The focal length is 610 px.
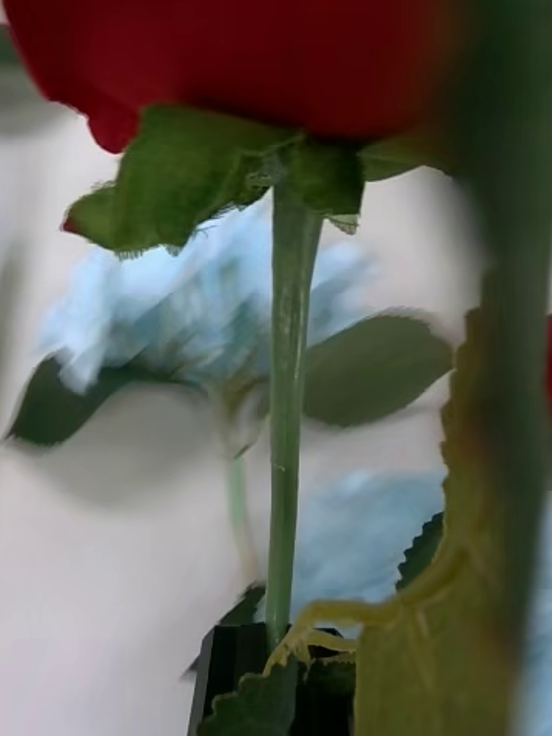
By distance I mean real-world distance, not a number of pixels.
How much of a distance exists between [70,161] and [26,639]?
25.7 cm

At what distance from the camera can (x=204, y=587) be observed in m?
0.296

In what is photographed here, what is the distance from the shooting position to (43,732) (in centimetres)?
27.2

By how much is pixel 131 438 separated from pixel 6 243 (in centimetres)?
13.0

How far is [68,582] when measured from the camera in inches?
11.39

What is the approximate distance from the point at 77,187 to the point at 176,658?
25.7cm

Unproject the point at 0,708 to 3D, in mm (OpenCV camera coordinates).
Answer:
(-122, 151, 272)

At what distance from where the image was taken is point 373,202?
0.367 m

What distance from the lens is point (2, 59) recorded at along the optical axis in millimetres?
362

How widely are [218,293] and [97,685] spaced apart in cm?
19.4

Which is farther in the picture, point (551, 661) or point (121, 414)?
point (121, 414)

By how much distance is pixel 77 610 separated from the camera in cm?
28.7

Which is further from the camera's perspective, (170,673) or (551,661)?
(170,673)

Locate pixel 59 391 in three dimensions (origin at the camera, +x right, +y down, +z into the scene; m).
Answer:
(-0.108, 0.011, 0.303)

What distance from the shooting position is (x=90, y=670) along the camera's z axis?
0.280m

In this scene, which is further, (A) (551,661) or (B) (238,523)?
(B) (238,523)

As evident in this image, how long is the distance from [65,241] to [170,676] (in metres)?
0.231

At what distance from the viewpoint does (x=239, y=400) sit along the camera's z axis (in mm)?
322

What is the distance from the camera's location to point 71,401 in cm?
30.5

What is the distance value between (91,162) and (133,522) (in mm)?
208

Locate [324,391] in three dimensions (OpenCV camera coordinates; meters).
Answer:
(0.026, 0.012, 0.320)
